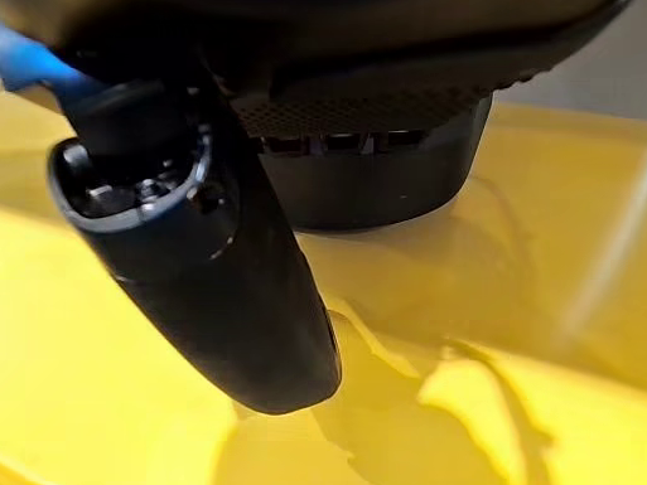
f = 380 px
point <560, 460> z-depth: 0.118 m.
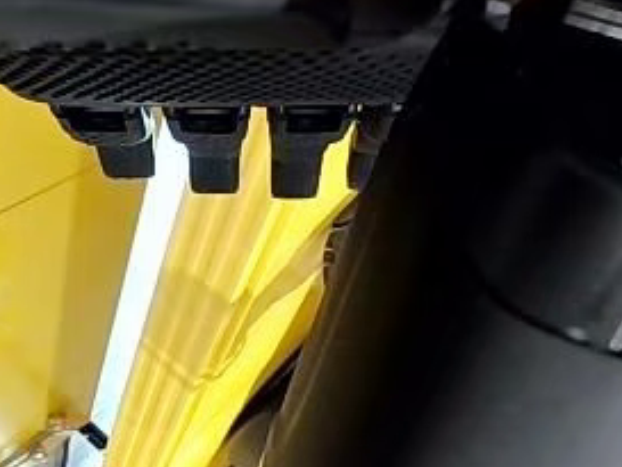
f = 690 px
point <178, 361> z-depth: 0.385 m.
